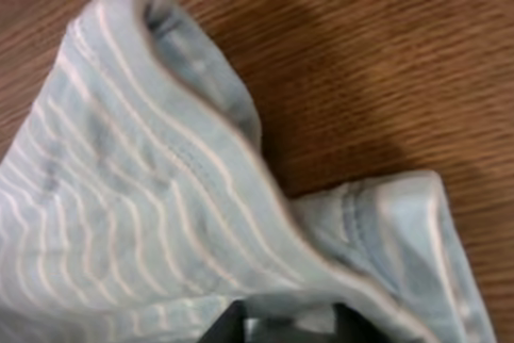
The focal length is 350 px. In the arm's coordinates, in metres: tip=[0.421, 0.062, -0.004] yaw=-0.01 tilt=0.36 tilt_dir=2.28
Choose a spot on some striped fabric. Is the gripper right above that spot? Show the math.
Striped fabric: at (135, 227)
Where the gripper would land: (300, 317)
Error right in the image ~ -0.051 m
Error up in the image ~ 0.022 m
Image right, in the arm's axes = (cos(yaw), sin(yaw)) = (cos(-0.01), sin(-0.01)) = (1.000, -0.010)
Image up, in the arm's axes = (-sin(yaw), cos(yaw)) = (0.010, 1.000)
Move = error right * image right + error up * image up = -0.051 * (1.000, -0.010) + 0.022 * (0.010, 1.000) = (-0.051, 0.023) m
Goal = tip + move = (0.421, 0.062) + (-0.051, 0.023) = (0.370, 0.085) m
Length of the move = sqrt((-0.051)**2 + 0.023**2) = 0.056 m
Lined up (within 0.02 m)? 0.056 >= 0.02, so no
